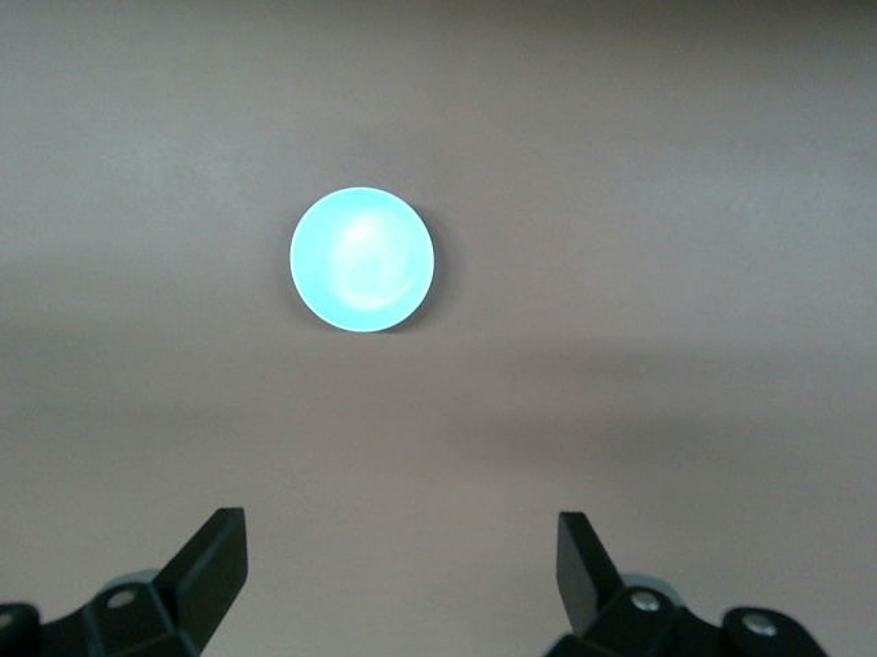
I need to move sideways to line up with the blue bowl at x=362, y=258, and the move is 5.7 cm to the left.
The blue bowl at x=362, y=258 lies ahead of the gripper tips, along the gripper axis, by 32.2 cm.
